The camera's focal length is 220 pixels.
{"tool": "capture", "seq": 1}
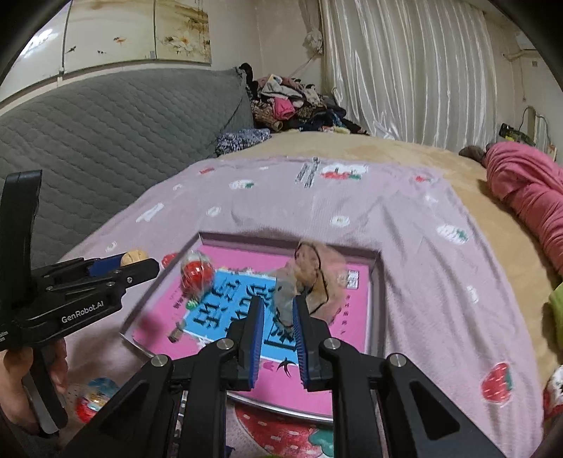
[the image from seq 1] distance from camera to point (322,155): 31.8 inches
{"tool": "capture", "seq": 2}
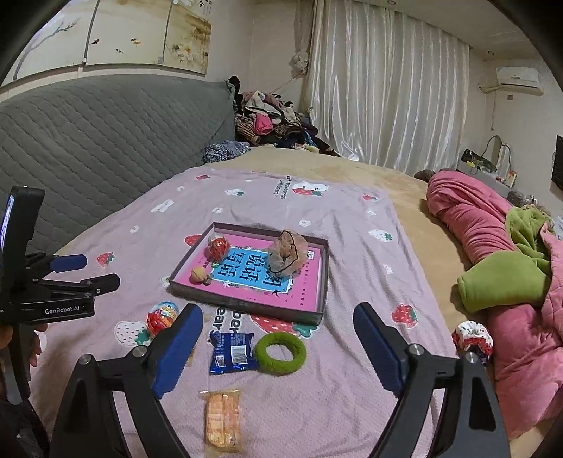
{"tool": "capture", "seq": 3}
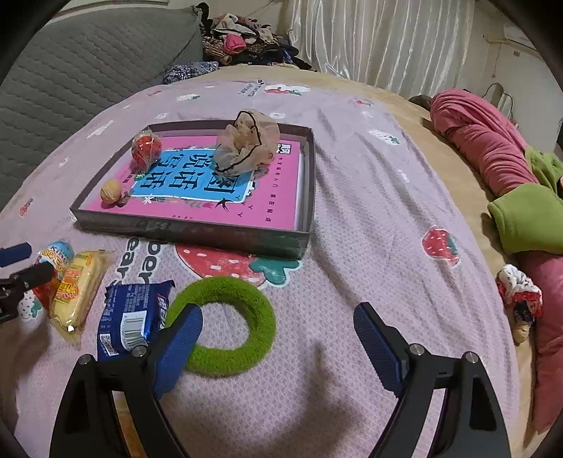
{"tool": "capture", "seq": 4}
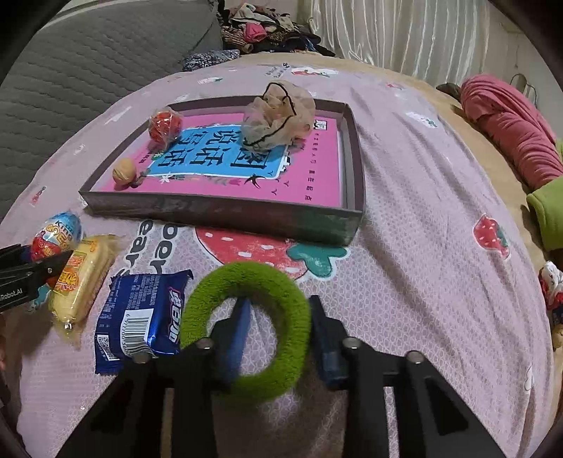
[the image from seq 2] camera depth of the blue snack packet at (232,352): 11.0 inches
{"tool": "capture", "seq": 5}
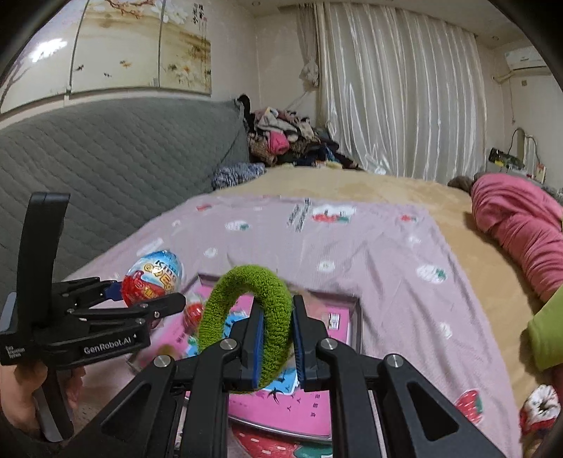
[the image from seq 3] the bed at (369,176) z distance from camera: 11.3 inches
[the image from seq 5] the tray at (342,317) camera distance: 12.7 inches
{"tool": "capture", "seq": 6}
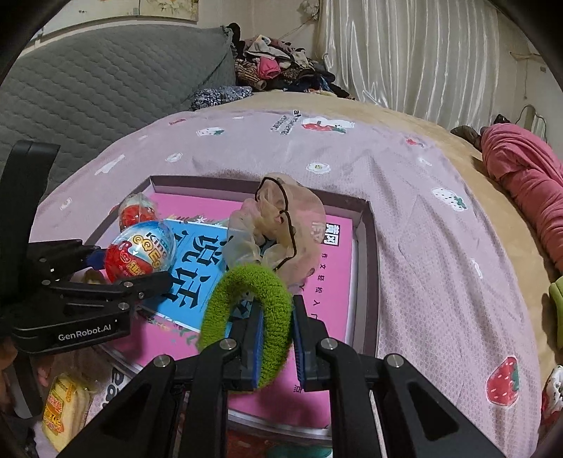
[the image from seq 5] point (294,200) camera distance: 31.1 inches
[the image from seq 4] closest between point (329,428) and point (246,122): Point (329,428)
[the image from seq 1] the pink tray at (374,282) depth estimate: 10.5 inches
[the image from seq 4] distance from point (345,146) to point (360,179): 3.4 inches
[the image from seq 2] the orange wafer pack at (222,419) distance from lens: 7.4 inches
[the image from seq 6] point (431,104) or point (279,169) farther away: Point (431,104)
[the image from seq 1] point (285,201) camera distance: 18.4 inches
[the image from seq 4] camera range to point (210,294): 4.5 inches
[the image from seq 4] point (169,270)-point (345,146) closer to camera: Point (169,270)
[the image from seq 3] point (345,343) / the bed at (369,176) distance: 9.5 inches
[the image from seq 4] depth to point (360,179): 6.3 inches
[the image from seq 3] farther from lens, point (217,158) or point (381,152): Point (381,152)
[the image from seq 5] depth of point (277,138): 62.2 inches
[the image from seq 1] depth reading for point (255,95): 58.1 inches
